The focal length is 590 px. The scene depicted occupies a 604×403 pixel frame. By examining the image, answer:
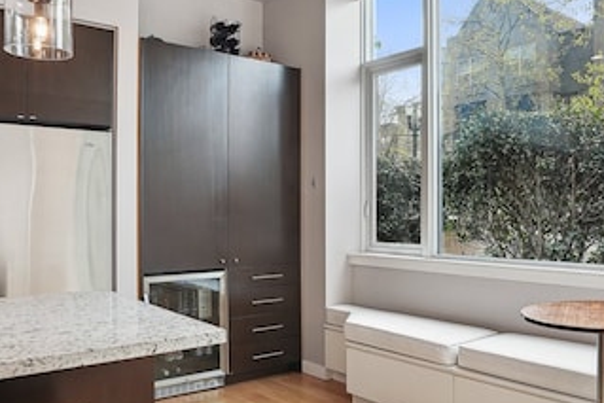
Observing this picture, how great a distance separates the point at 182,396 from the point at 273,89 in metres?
2.26

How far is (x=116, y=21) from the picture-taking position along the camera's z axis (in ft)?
12.4

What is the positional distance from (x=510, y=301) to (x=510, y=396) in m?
0.73

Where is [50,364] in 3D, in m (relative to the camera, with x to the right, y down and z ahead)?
(-0.61, 0.41, 1.56)

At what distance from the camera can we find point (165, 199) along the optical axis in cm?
404

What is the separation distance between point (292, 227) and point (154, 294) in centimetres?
114

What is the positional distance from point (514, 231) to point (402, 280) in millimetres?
888

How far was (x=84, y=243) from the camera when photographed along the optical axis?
358 cm

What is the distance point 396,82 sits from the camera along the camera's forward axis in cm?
438

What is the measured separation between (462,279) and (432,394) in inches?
31.3

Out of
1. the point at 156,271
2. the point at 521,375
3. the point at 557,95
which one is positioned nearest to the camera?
the point at 521,375

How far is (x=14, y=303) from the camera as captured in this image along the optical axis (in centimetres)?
241

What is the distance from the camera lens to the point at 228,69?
4311 millimetres

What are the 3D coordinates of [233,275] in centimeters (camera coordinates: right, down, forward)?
(-46, 53, 433)

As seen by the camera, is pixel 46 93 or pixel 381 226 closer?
pixel 46 93

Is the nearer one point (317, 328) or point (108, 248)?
point (108, 248)

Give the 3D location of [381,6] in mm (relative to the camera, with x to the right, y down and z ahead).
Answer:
(625, -1491, 4525)

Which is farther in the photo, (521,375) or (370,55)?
(370,55)

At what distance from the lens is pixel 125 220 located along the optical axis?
379 centimetres

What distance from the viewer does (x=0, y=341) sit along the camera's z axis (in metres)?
1.74

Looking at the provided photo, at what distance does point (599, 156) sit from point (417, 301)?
152cm

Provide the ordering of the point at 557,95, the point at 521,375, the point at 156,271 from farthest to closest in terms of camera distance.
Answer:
the point at 156,271 > the point at 557,95 > the point at 521,375

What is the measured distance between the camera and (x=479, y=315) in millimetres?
3481
